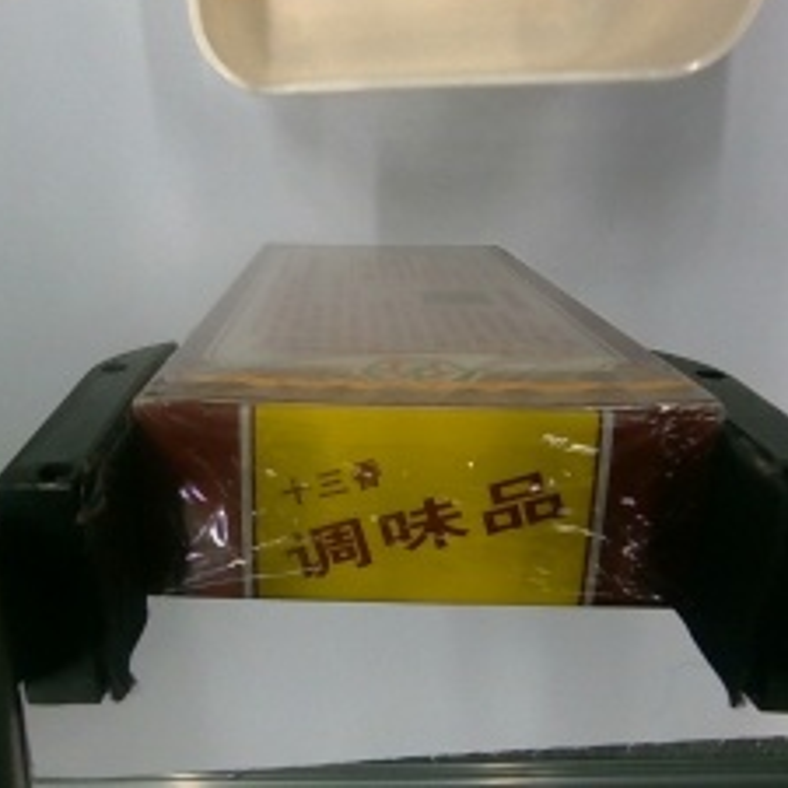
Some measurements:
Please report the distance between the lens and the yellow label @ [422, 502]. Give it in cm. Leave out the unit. 6.7
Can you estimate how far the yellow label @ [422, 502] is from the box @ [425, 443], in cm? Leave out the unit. 0.6
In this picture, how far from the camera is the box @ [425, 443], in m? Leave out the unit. 0.065
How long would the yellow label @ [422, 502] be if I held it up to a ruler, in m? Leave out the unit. 0.030
